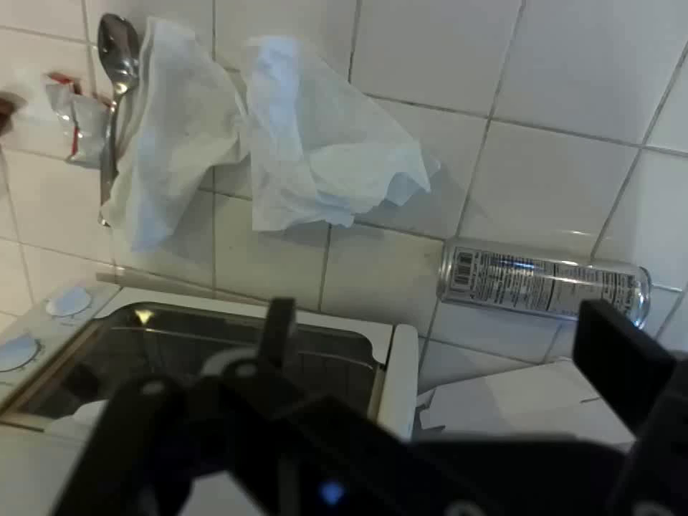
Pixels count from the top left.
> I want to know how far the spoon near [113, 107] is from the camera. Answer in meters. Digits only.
0.459
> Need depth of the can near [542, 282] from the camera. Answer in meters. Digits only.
0.430
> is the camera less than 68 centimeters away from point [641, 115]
Yes.
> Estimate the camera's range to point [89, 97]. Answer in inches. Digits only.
18.4
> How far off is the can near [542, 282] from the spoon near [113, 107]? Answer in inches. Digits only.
15.5
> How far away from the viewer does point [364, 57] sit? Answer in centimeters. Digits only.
40.8
